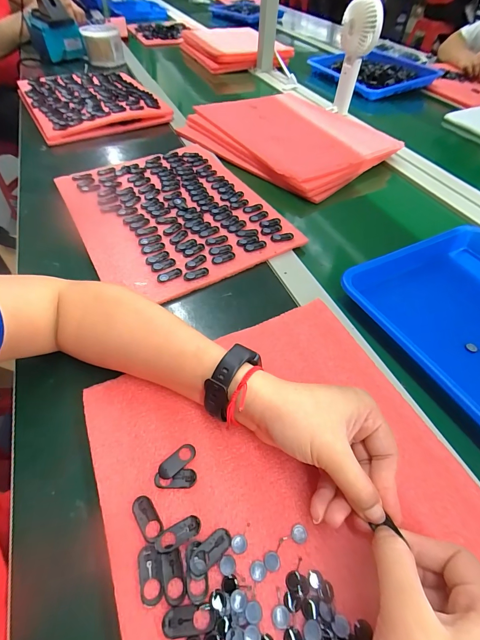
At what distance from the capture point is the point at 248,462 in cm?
25.3

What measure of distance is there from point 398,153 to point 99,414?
2.221ft

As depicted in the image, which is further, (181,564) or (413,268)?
(413,268)

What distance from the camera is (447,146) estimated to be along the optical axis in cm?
106.9

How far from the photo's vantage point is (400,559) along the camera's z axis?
0.551 feet

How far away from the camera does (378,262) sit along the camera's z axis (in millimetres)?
391

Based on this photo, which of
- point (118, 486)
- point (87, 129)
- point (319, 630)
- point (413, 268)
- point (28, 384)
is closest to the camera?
point (319, 630)

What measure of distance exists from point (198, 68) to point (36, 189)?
746 millimetres

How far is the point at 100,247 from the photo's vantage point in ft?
1.359

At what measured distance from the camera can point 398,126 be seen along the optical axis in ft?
3.197

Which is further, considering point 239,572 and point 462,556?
point 239,572

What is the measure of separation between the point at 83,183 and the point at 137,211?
12.5cm

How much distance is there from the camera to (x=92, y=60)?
0.988 m

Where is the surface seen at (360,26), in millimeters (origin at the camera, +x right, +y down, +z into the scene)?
(241, -587, 628)

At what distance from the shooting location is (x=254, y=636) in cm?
18.8

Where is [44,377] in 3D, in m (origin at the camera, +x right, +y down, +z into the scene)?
(-0.186, 0.054, 0.300)

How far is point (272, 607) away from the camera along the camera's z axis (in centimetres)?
19.8

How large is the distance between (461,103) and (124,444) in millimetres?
1202

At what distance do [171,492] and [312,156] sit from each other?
539 millimetres

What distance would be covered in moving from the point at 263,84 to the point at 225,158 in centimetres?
52.3

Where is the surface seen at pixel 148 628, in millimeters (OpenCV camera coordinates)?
(-56, 188, 192)

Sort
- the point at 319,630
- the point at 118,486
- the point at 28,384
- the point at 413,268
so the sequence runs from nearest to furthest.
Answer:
1. the point at 319,630
2. the point at 118,486
3. the point at 28,384
4. the point at 413,268
